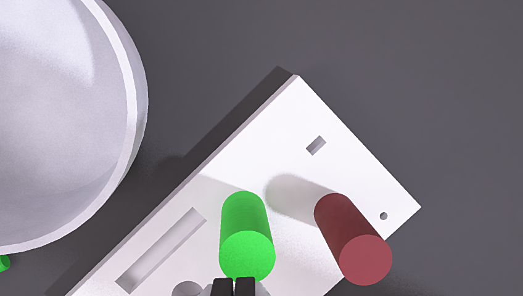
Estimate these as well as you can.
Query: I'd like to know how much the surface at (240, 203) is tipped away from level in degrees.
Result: Roughly 90°
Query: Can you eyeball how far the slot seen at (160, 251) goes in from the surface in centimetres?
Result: Roughly 1.0 centimeters
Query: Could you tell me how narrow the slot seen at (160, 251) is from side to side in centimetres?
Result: Roughly 1.2 centimeters
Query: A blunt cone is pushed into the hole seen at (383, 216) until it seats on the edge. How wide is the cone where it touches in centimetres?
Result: Roughly 0.5 centimeters
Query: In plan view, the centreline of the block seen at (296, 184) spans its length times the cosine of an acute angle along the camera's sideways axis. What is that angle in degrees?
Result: Roughly 44°
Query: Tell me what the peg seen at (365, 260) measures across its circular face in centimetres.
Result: Roughly 2.4 centimeters
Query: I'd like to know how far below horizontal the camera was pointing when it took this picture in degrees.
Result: Roughly 79°
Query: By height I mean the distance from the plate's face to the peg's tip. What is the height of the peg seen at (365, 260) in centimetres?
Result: Roughly 6.5 centimeters
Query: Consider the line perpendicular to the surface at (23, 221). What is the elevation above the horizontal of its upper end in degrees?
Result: Roughly 5°
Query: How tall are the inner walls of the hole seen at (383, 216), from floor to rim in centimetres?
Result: Roughly 0.7 centimeters
